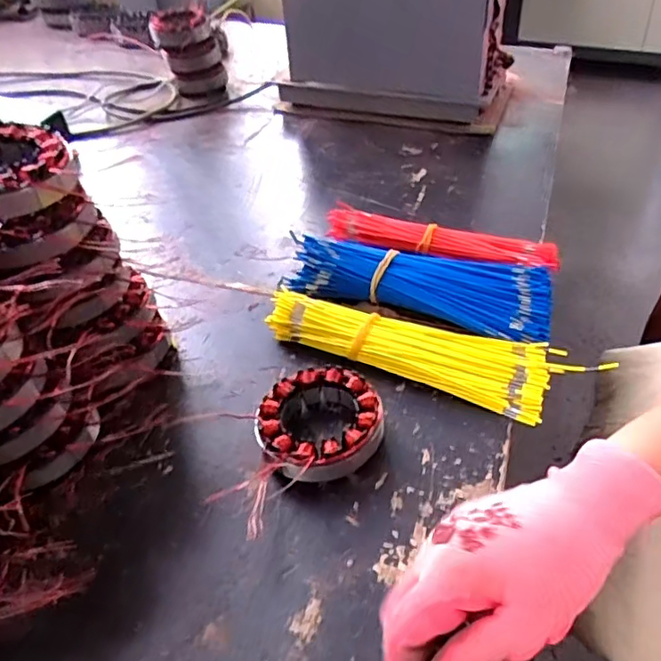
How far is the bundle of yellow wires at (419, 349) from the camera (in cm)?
49.7
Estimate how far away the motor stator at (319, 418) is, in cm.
43.2
